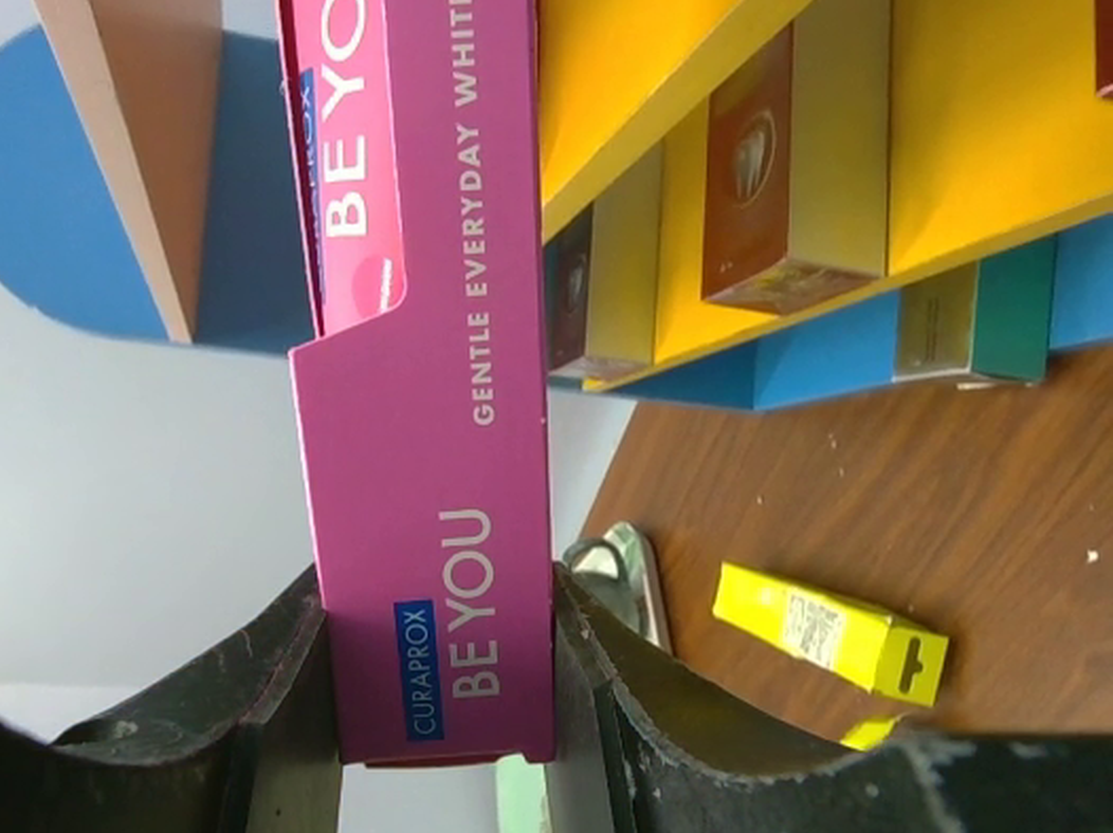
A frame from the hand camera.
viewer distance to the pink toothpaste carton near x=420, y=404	11 cm
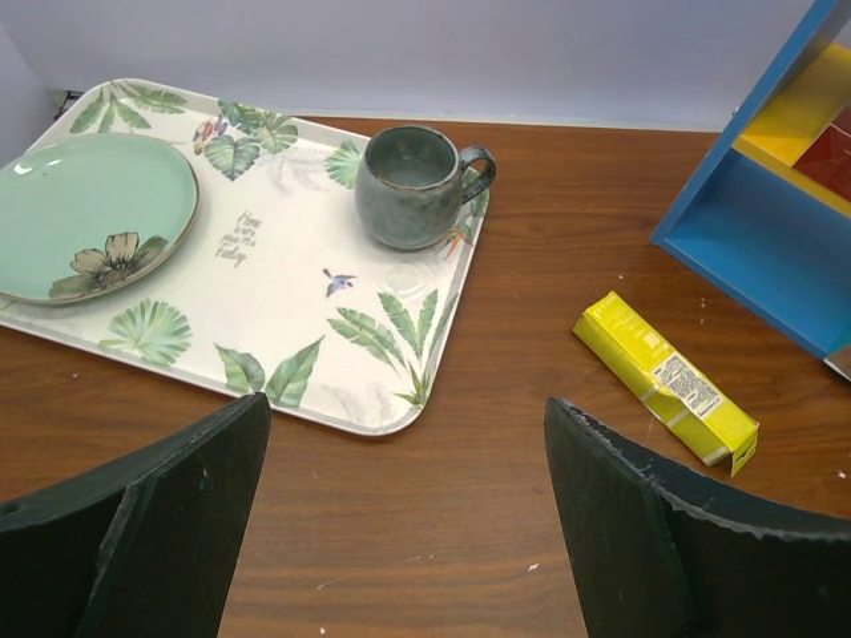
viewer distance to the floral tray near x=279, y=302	45 cm
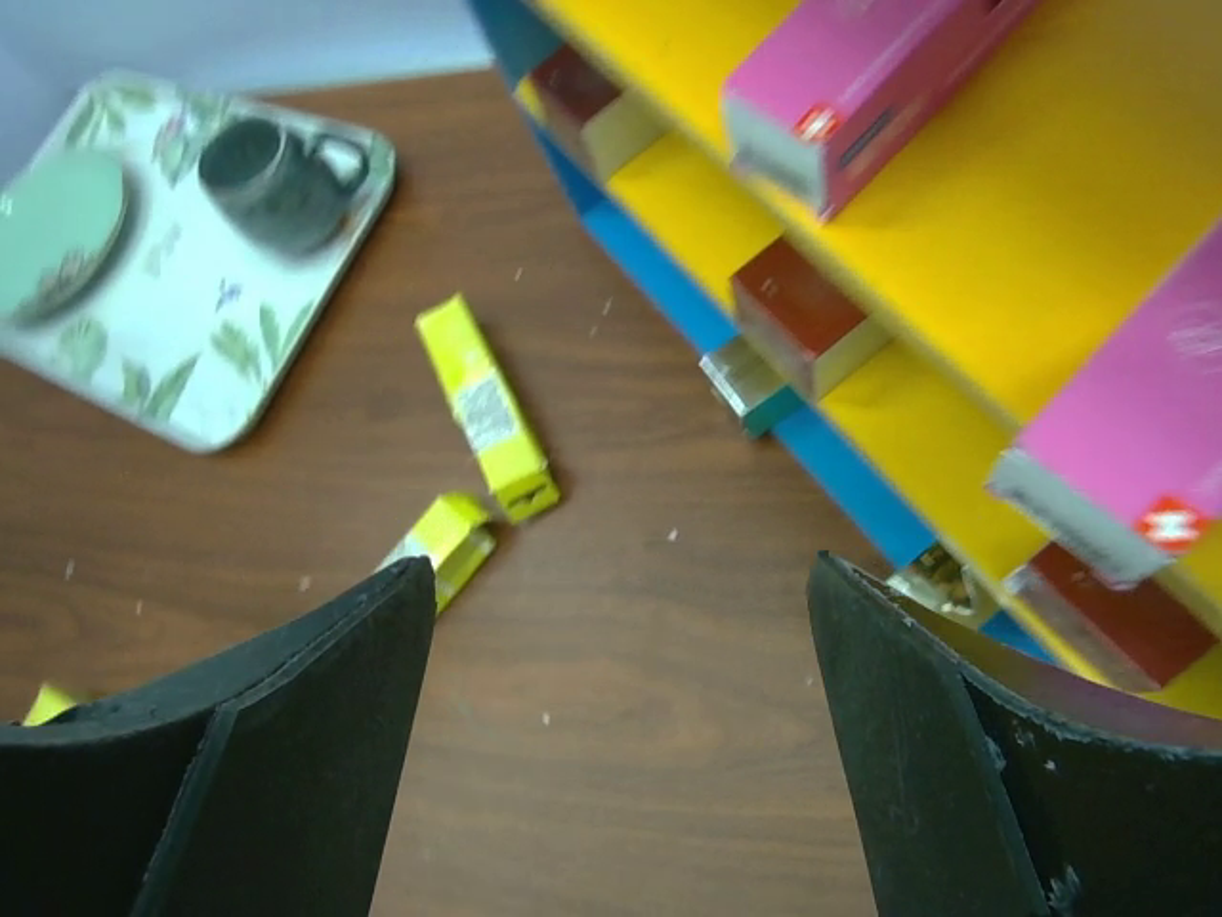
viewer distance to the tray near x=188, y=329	65 cm
